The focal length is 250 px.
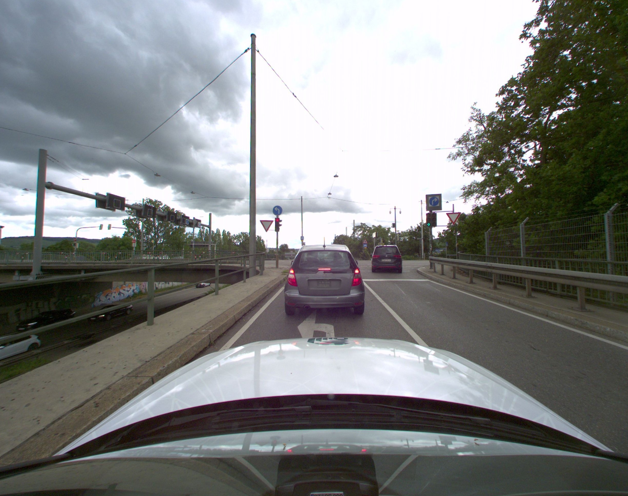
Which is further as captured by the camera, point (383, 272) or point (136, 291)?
point (136, 291)

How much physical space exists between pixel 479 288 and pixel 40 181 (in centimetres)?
2625

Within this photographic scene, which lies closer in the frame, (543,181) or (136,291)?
(543,181)

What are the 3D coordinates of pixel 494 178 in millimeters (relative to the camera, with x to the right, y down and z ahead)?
(10386, -3953, 13692)

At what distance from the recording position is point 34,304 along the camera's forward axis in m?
30.4

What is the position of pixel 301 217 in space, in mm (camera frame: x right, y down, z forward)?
(-2191, -5610, 46812)

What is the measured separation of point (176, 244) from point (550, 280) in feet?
289

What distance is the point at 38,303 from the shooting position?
101ft

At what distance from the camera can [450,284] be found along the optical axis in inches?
367

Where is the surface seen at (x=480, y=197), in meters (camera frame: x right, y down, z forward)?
(12.54, -3.78, 18.03)

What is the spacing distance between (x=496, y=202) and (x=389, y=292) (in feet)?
33.4

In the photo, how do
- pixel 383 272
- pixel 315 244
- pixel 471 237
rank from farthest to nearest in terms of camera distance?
pixel 471 237, pixel 383 272, pixel 315 244

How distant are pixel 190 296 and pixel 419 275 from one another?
44176 mm

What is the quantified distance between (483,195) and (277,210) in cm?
1651

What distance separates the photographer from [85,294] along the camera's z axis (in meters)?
36.7

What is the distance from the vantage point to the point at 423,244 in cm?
4629

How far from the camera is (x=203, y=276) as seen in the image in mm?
18764

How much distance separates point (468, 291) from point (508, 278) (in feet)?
5.33

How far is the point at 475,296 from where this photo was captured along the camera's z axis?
720cm

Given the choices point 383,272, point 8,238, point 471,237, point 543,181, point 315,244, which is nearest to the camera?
point 315,244

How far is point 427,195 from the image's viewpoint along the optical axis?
15080 mm

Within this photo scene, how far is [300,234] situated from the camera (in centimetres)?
4367

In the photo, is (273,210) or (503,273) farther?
(273,210)
